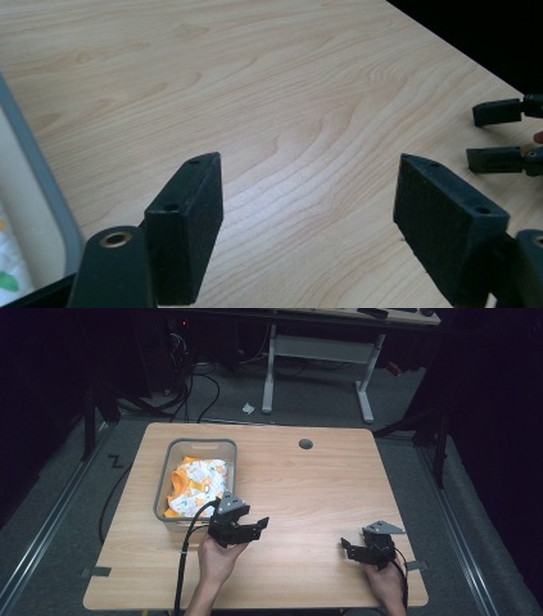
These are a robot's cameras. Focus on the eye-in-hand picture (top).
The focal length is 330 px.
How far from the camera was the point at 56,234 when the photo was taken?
0.18 meters

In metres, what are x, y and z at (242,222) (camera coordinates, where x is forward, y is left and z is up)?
(0.216, 0.019, -0.045)

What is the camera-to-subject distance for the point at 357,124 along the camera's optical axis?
0.30 meters

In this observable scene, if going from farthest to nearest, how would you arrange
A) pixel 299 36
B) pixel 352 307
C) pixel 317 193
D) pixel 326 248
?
1. pixel 299 36
2. pixel 317 193
3. pixel 326 248
4. pixel 352 307

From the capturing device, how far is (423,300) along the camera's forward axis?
208 millimetres

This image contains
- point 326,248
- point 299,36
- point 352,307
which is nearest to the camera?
point 352,307

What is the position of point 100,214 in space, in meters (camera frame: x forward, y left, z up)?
(0.201, 0.104, -0.037)

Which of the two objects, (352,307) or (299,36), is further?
(299,36)

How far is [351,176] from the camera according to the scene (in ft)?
0.85

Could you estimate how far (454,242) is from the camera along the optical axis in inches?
2.85

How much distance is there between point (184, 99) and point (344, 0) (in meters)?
0.30

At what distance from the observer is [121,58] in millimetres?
292

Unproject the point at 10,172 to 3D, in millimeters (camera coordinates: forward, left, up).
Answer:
(201, 159, -11)

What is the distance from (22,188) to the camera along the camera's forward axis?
0.643 ft

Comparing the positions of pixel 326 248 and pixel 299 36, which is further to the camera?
pixel 299 36

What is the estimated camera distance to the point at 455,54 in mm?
429

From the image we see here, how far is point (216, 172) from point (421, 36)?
436 mm

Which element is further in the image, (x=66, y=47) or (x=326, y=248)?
(x=66, y=47)

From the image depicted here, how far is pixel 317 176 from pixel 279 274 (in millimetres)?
82

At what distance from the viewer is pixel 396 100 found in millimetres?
335

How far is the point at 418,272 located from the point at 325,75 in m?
0.20

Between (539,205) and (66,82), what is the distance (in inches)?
16.24

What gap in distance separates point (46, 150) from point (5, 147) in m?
0.02
